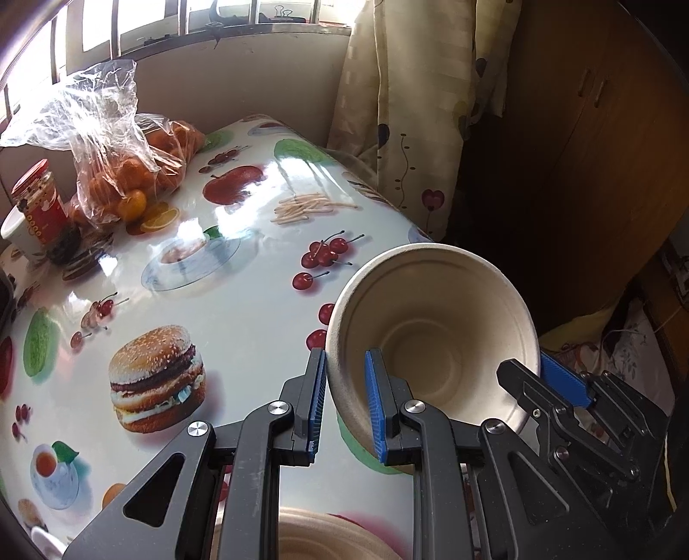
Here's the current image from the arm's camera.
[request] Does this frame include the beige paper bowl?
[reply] yes
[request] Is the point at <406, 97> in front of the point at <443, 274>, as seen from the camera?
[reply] no
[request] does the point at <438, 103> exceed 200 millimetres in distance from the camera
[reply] yes
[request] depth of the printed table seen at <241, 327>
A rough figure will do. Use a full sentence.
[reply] The distance from the camera to the printed table seen at <241, 327> is 198 millimetres.
